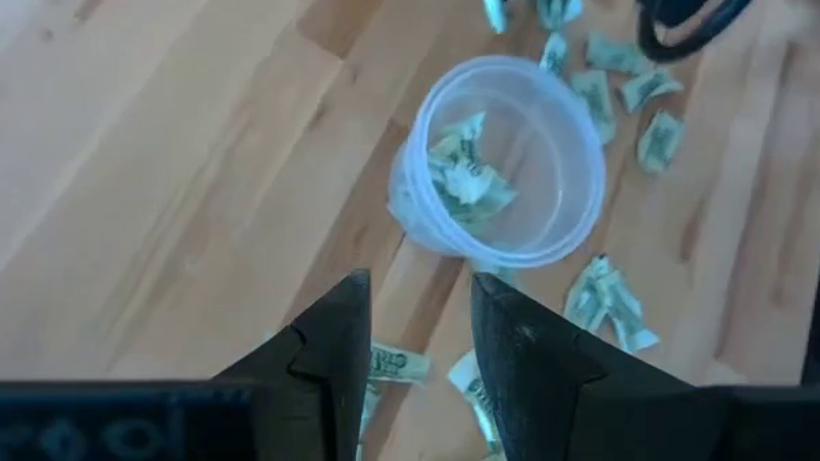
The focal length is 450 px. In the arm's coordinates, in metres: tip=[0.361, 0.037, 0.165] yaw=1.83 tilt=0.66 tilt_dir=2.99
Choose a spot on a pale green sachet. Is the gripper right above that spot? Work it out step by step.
Pale green sachet: pixel (661, 138)
Going straight down, the gripper lands at: (323, 318)
Gap right in the image ≈ 0.270 m
Gap up in the image ≈ 0.144 m
Image right, in the arm's axes = (cos(yaw), sin(yaw)) = (cos(1.83), sin(1.83)) = (-0.256, 0.967)
Image up, in the arm's axes = (-sin(yaw), cos(yaw)) = (-0.967, -0.256)
Move = gap right × image right + gap up × image up = 0.270 × (-0.256, 0.967) + 0.144 × (-0.967, -0.256) = (-0.208, 0.224) m
New position = tip + move = (0.361, 0.037) + (-0.208, 0.224) = (0.153, 0.261) m
Distance to move = √((-0.208)² + 0.224²) = 0.306 m
Lined up (within 0.02 m)? 0.306 ≥ 0.02, so no
